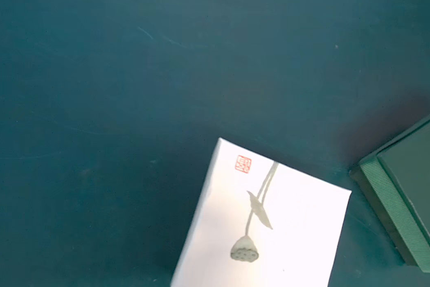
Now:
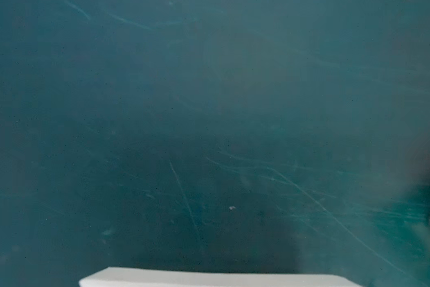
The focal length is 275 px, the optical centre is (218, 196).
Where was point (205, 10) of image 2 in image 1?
[221, 41]
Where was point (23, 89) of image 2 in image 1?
[110, 72]
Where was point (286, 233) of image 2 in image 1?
hidden
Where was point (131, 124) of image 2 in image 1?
[173, 99]
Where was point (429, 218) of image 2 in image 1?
[348, 171]
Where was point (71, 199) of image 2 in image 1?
[133, 139]
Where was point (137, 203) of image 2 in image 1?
[174, 145]
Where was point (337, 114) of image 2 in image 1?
[295, 107]
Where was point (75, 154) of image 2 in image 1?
[138, 113]
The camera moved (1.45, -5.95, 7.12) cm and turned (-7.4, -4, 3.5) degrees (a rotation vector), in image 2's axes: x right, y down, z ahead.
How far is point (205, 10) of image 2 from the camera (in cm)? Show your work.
Match in image 1: (221, 41)
Lens distortion: small, but non-square pixels can throw off triangulation
Depth by eye ≈ 12.2 cm
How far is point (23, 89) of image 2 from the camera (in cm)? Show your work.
Match in image 1: (110, 72)
Lens distortion: small, but non-square pixels can throw off triangulation
Depth by eye ≈ 11.7 cm
